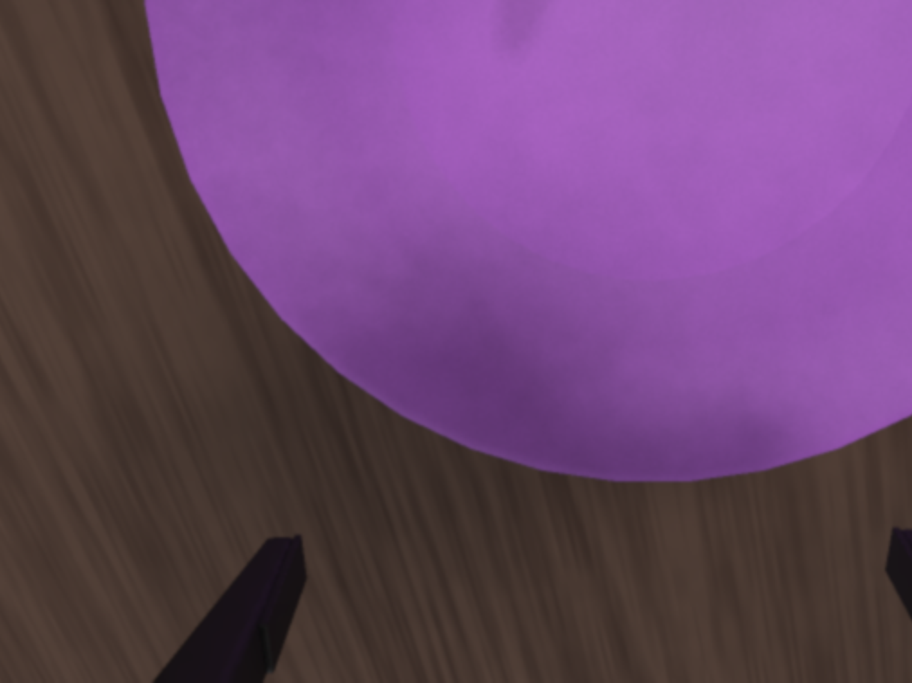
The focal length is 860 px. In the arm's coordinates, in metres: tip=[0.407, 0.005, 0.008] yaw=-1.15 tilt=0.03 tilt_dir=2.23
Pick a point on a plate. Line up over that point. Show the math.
Plate: pixel (651, 109)
Where the gripper would land: (589, 378)
Gap right in the image ≈ 0.013 m
Gap up in the image ≈ 0.063 m
Image right, in the arm's axes = (cos(yaw), sin(yaw)) = (cos(-1.15), sin(-1.15)) = (0.408, -0.913)
Image up, in the arm's axes = (-sin(yaw), cos(yaw)) = (0.913, 0.408)
Move = gap right × image right + gap up × image up = 0.013 × (0.408, -0.913) + 0.063 × (0.913, 0.408) = (0.063, 0.014) m
Target = tip + move = (0.407, 0.005) + (0.063, 0.014) = (0.470, 0.019) m
Length of the move = √(0.063² + 0.014²) = 0.065 m
Lined up before the move (within 0.02 m)? 0.065 ≥ 0.02, so no
